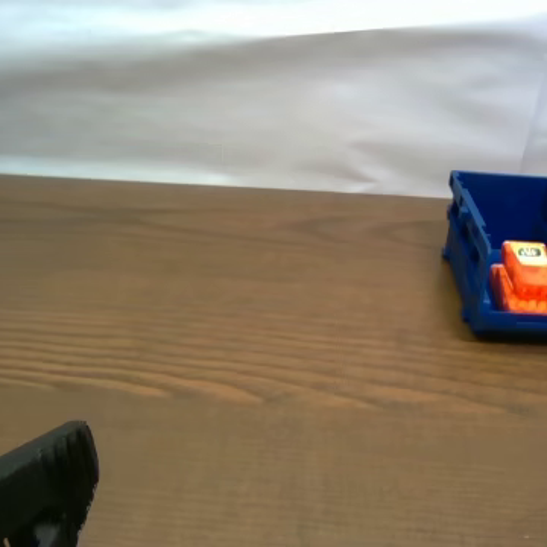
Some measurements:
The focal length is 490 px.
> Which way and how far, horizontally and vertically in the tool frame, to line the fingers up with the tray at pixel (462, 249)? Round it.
0.11 m to the right, 0.09 m down
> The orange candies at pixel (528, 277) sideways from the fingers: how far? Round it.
0.15 m to the right
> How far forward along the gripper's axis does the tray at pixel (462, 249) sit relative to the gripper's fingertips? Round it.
0.32 m
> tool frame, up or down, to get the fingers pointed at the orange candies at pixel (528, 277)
down
